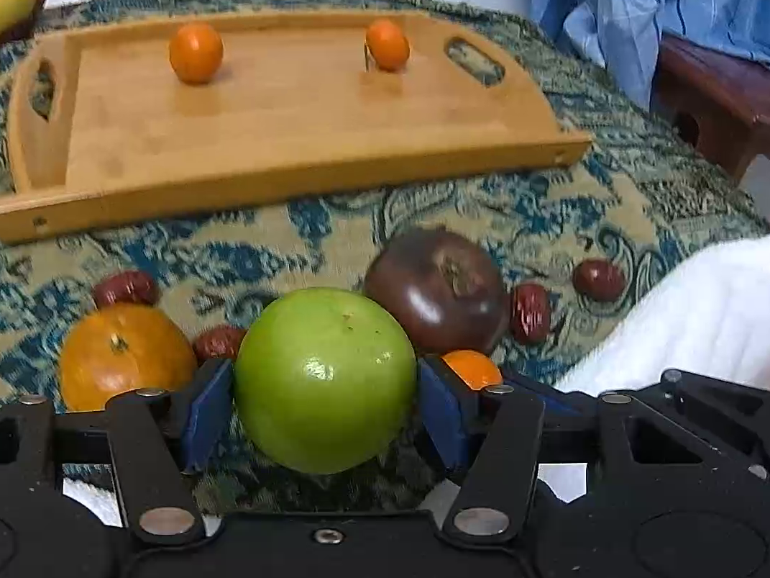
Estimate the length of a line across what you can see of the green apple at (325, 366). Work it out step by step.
Real size ≈ 5.2 cm
Edge pixels: (325, 289), (325, 473)
Size in the image = 473 - 289 = 184 px
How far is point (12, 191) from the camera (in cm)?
27.9
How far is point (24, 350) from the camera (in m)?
0.210
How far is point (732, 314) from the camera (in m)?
0.255
